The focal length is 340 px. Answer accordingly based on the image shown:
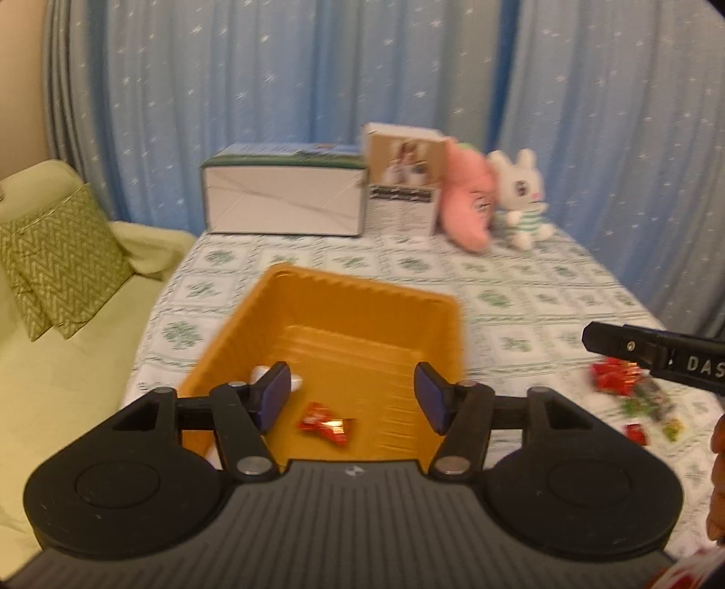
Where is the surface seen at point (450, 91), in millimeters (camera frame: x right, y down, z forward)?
(221, -449, 662)

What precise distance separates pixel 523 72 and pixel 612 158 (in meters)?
0.377

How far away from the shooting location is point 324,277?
0.370 metres

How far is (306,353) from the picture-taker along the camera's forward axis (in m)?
0.361

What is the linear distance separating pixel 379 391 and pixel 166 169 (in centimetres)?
104.1

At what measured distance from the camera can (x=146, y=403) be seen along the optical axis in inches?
3.13

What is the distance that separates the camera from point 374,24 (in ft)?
2.071

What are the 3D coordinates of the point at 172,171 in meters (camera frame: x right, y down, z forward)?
(-0.605, -0.385, 0.968)

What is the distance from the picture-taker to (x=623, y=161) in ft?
2.252

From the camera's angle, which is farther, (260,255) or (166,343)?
(260,255)

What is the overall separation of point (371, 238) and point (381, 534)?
0.559m

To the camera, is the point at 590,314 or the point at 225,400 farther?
the point at 590,314

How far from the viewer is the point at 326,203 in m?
0.547

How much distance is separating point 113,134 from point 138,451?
4.259 ft

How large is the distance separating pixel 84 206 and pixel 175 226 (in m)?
0.353

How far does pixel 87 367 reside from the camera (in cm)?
66.3

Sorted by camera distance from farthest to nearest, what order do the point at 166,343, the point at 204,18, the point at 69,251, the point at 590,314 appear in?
the point at 69,251 → the point at 204,18 → the point at 590,314 → the point at 166,343

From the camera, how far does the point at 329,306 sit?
37.7 cm

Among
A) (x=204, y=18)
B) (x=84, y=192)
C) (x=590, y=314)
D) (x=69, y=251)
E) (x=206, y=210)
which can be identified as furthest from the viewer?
(x=84, y=192)

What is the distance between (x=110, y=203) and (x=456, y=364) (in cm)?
132.3

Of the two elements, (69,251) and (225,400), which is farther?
(69,251)

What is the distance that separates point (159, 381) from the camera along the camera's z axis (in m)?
0.298

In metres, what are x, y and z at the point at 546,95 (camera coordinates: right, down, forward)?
(0.456, -0.453, 0.614)
